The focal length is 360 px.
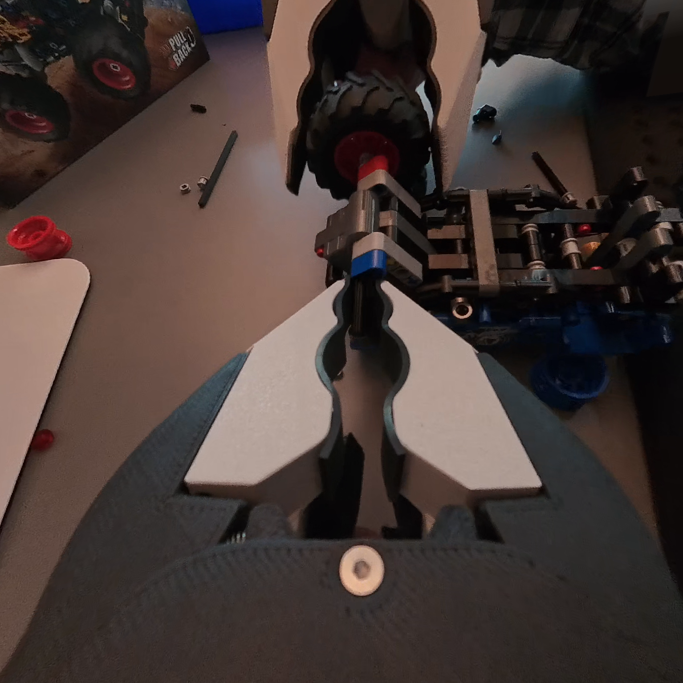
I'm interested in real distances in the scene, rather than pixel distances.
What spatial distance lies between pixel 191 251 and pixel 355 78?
0.177 m

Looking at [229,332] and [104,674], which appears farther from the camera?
[229,332]

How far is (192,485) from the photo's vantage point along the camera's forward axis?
0.221 feet

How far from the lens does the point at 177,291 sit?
251mm

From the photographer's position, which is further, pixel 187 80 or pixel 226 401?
pixel 187 80

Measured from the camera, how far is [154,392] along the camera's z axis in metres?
0.219

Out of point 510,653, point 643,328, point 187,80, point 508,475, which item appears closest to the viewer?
point 510,653

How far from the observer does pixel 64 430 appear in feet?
0.709

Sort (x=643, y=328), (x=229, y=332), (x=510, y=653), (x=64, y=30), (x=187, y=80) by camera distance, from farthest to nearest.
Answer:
(x=187, y=80), (x=64, y=30), (x=229, y=332), (x=643, y=328), (x=510, y=653)

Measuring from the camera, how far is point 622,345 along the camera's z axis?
0.149m

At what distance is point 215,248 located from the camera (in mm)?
265

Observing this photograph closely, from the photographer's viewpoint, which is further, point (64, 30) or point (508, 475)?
point (64, 30)

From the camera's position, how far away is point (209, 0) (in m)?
0.398

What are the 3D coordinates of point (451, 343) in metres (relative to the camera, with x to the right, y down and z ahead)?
(0.030, 0.000, 0.096)

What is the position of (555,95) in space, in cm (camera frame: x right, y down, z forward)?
(19.1, -22.1, 29.6)

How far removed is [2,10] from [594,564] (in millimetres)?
441

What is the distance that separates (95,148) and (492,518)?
439mm

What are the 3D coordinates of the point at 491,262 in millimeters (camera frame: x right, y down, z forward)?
(60, -32, 138)

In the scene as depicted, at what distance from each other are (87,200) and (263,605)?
1.197ft

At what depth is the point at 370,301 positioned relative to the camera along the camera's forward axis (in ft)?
0.441

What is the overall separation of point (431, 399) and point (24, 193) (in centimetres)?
40.2

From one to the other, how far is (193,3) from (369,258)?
485mm

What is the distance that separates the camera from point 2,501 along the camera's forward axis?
199 millimetres
